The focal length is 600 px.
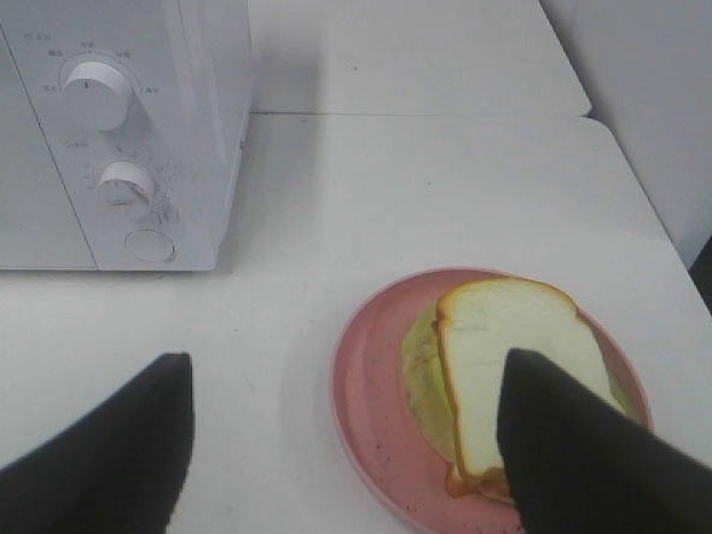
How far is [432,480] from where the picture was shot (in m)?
0.396

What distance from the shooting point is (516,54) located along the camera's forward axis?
763mm

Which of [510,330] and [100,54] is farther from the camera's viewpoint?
[510,330]

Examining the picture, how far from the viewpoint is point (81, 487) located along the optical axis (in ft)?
0.238

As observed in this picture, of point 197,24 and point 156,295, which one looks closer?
point 197,24

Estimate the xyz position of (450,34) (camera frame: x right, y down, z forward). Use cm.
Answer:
(12.5, -30.9, 79.3)

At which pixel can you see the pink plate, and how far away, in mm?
(365, 394), 433 mm

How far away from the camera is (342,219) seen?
554 millimetres

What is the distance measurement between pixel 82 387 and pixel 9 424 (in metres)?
0.049

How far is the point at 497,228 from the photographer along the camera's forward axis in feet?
1.817

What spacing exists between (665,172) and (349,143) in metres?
0.303

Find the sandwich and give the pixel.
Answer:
(492, 321)

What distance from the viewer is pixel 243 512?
0.379m

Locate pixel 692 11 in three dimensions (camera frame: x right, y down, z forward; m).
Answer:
(0.288, -0.220, 0.518)

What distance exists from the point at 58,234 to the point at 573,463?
1.456 feet

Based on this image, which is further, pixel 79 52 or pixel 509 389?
pixel 79 52

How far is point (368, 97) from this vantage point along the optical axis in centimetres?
69.0

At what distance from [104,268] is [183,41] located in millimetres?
207

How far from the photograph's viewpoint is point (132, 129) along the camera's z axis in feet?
1.247
